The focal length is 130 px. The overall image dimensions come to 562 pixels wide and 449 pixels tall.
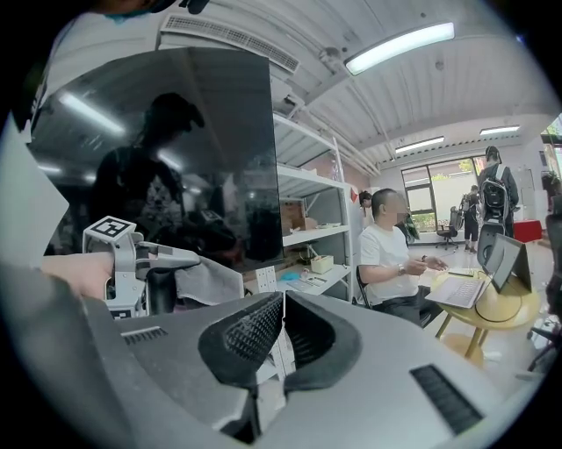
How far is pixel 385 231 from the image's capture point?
768 millimetres

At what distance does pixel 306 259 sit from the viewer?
5.670 ft

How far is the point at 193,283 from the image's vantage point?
0.637 ft

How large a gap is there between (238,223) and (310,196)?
1611mm

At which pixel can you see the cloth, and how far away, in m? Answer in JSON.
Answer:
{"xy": [206, 286], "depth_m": 0.208}

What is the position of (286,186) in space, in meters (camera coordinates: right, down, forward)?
(0.039, -0.361, 1.223)

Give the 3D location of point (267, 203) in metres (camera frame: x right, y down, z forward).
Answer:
(-0.037, -0.053, 0.323)

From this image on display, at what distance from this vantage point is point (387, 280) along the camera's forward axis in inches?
27.02

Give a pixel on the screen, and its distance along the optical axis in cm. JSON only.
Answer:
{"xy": [175, 148], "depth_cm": 22.0}

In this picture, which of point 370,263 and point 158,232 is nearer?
point 158,232

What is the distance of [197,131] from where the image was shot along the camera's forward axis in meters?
0.24

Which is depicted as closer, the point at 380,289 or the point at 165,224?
the point at 165,224

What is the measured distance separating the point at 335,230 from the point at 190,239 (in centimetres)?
116.5

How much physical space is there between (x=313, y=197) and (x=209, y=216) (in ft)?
5.34

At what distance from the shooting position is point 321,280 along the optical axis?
1103 millimetres

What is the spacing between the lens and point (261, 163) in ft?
1.02

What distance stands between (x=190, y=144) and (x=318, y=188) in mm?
1303

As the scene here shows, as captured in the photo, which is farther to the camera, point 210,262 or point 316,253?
point 316,253

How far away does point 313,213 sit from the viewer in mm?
1785
